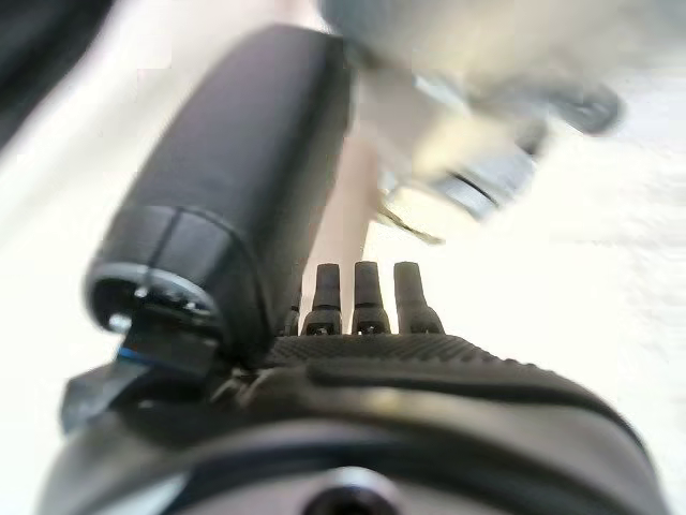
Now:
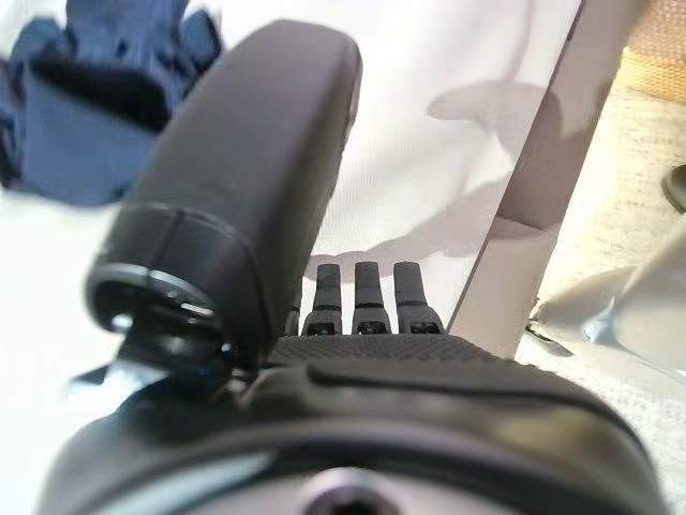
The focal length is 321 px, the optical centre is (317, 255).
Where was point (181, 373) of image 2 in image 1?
on the gripper
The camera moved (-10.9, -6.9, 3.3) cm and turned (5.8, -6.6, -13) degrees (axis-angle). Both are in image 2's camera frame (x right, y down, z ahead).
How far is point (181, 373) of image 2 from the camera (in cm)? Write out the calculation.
Same point in image 1: it moves with the camera, so can't triangulate
Depth by eye: about 5.1 cm
